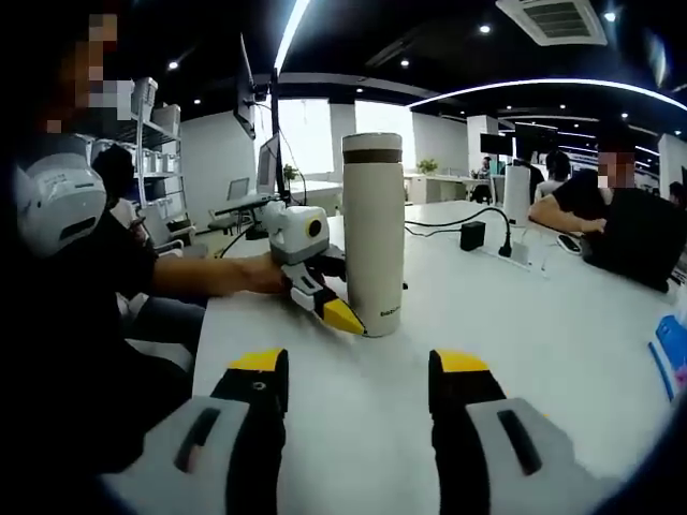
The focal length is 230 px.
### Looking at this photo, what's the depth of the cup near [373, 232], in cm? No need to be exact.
about 21 centimeters

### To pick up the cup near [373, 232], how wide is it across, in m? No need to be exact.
about 0.06 meters

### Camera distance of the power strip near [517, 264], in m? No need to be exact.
about 0.39 meters

